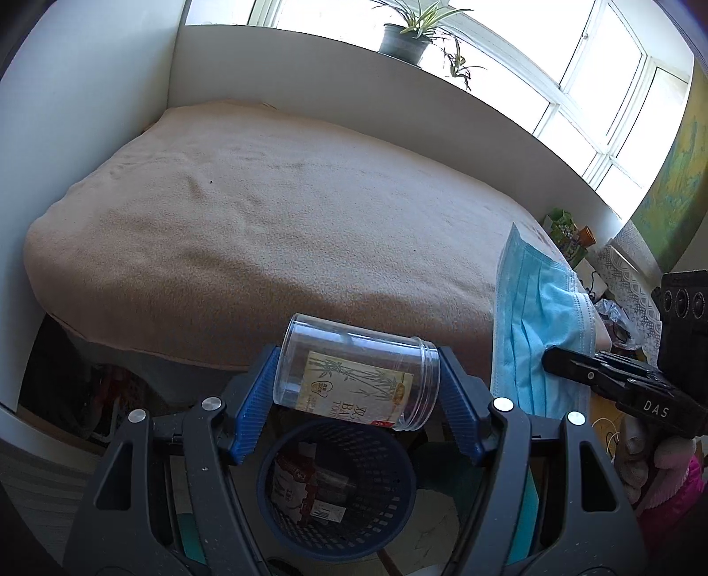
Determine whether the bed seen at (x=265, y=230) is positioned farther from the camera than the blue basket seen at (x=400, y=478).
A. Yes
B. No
B

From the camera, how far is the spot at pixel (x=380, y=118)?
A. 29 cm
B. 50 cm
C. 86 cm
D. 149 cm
B

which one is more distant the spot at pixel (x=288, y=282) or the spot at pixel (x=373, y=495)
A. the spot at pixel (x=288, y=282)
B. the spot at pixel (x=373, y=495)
B

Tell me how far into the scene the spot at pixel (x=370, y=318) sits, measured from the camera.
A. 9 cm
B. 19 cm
B

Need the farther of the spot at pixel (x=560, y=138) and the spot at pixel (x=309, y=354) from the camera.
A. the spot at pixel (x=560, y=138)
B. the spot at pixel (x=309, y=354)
A

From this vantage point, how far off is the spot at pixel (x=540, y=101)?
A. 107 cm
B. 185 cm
A

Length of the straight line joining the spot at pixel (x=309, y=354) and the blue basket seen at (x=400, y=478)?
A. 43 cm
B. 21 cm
A

